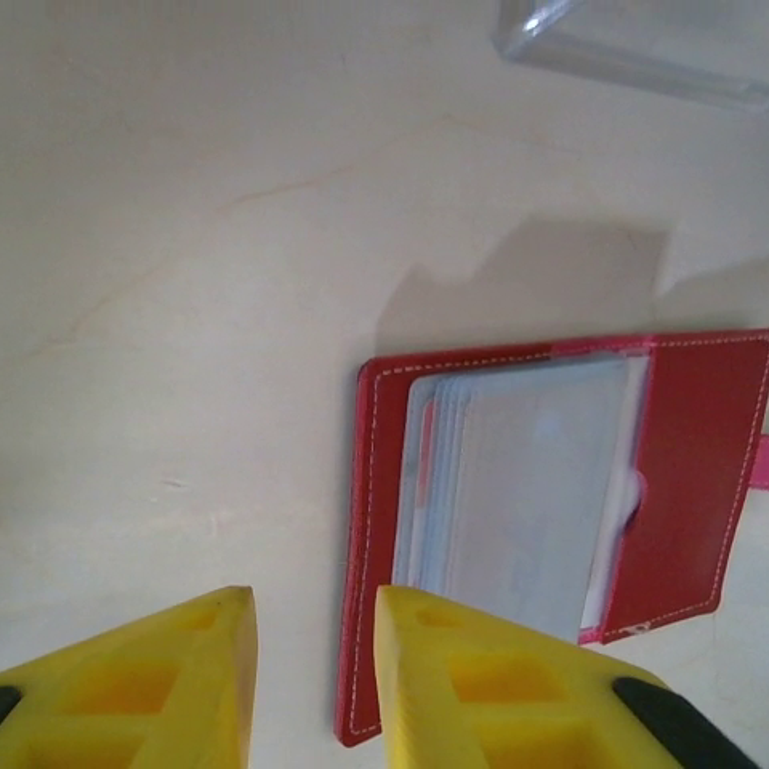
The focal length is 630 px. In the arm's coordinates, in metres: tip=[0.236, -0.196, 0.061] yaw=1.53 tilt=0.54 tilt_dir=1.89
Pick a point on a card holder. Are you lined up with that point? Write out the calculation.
Card holder: at (708, 380)
Going straight down, the gripper lands at: (209, 502)
Error right in the image ≈ 0.161 m
Error up in the image ≈ 0.006 m
Image right, in the arm's axes = (cos(yaw), sin(yaw)) = (cos(1.53), sin(1.53)) = (0.041, 0.999)
Image up, in the arm's axes = (-sin(yaw), cos(yaw)) = (-0.999, 0.041)
Move = error right × image right + error up × image up = 0.161 × (0.041, 0.999) + 0.006 × (-0.999, 0.041) = (0.001, 0.161) m
Target = tip + move = (0.236, -0.196) + (0.001, 0.161) = (0.237, -0.035) m
Distance to move = √(0.001² + 0.161²) = 0.161 m
Lined up (within 0.02 m)? 0.161 ≥ 0.02, so no
